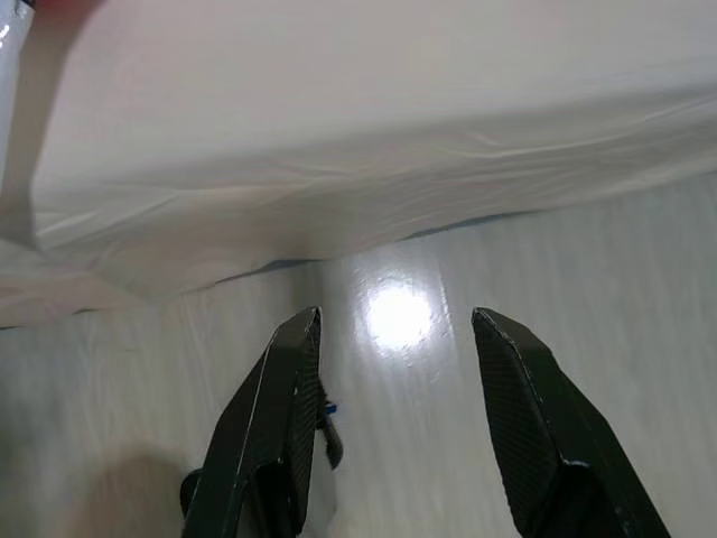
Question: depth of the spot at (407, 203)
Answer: 0.381 m.

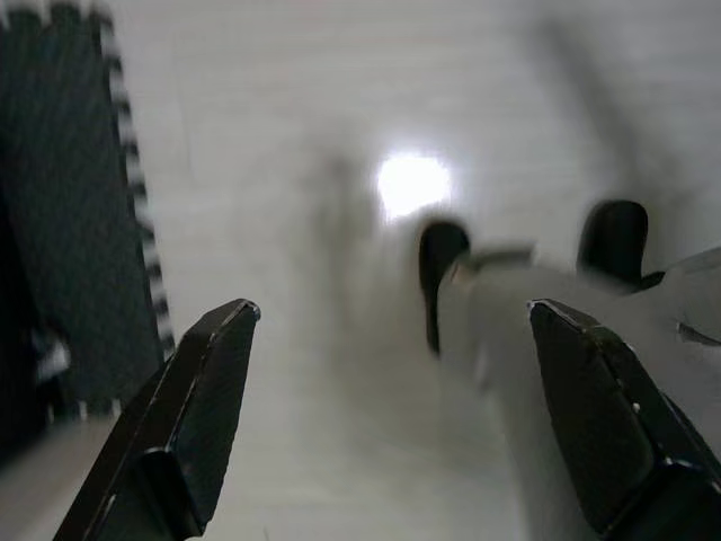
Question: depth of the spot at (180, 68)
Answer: 0.579 m.

